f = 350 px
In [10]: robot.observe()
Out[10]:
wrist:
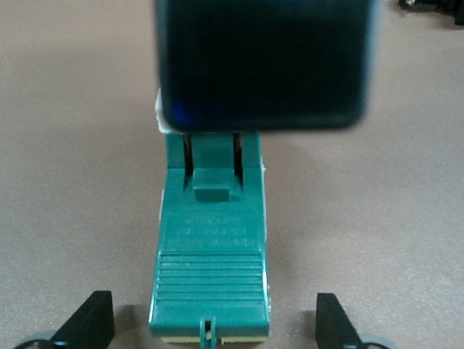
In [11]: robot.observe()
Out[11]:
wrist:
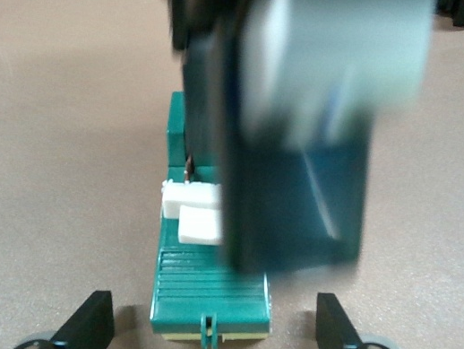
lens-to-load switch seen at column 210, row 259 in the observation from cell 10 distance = 13.2cm
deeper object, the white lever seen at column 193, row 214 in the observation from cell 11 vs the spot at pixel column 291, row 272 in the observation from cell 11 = the white lever seen at column 193, row 214 in the observation from cell 11
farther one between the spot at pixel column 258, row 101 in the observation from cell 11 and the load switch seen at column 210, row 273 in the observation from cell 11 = the load switch seen at column 210, row 273 in the observation from cell 11
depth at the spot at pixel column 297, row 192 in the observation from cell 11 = 8.6cm
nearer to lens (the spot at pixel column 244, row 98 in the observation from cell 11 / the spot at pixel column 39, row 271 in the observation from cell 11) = the spot at pixel column 244, row 98 in the observation from cell 11
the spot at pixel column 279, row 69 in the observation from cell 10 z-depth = 7.5cm
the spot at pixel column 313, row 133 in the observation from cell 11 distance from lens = 8.0cm
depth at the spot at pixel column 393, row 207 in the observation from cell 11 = 17.8cm
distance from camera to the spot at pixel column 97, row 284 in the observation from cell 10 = 15.9cm
